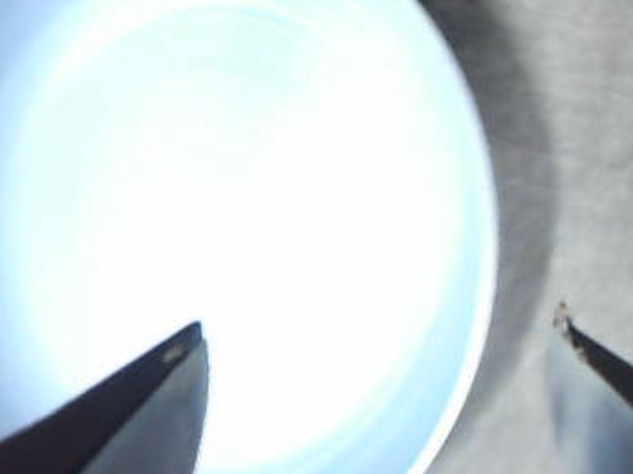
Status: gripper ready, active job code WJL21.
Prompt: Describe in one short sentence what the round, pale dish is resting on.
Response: The dish is resting on a grey surface.

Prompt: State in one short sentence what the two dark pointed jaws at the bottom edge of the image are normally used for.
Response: They are normally used for gripping and picking up objects.

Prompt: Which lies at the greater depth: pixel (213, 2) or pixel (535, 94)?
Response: Pixel (213, 2).

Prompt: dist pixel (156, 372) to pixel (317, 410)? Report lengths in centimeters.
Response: Roughly 14.5 centimeters in a straight line.

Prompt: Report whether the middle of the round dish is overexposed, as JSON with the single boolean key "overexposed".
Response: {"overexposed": true}

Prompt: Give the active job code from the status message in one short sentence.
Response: The active job code is WJL21.

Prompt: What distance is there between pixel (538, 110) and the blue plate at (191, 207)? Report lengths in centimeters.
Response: Around 11.4 centimeters, point to point.

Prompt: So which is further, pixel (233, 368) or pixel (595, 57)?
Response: pixel (233, 368)

